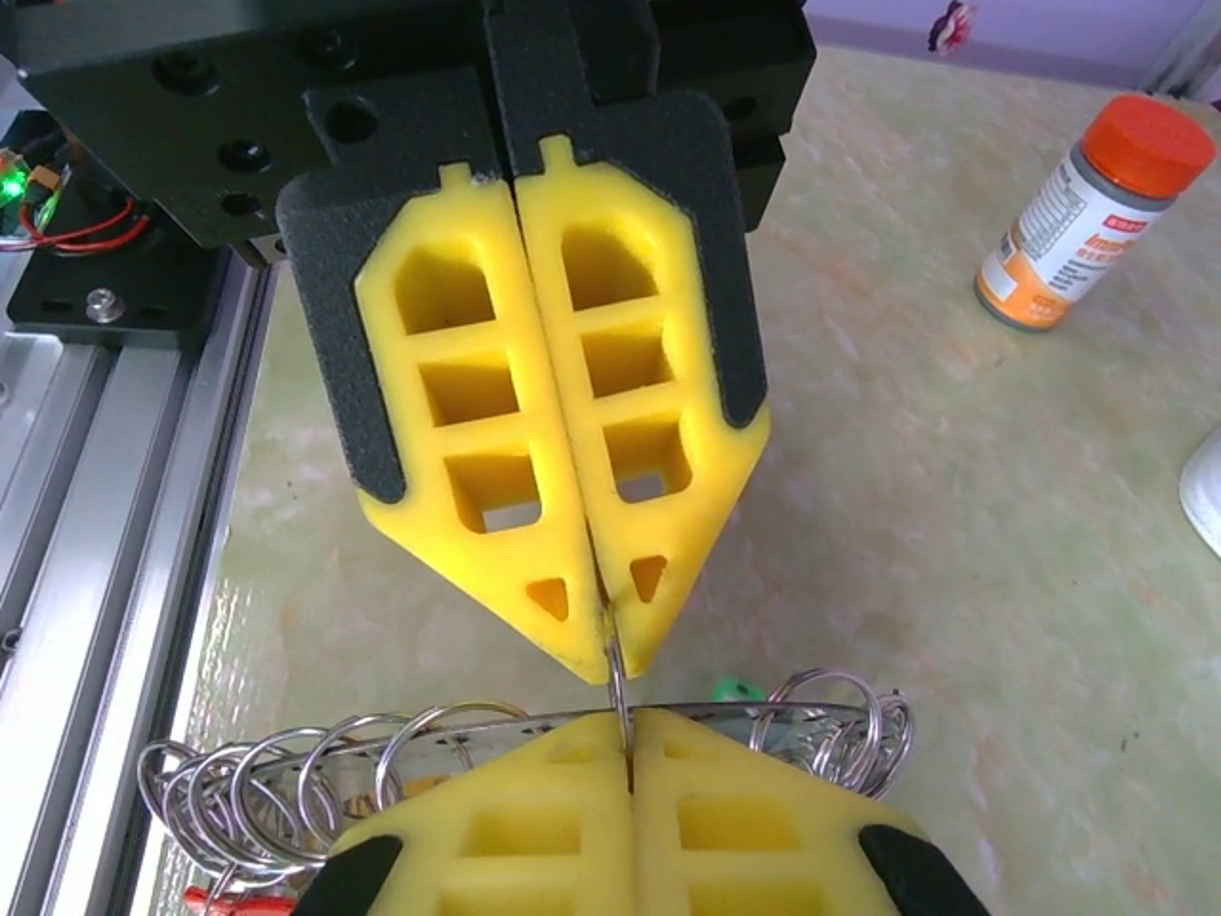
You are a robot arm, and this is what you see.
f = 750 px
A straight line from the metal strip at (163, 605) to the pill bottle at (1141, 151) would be 43.0 centimeters long.
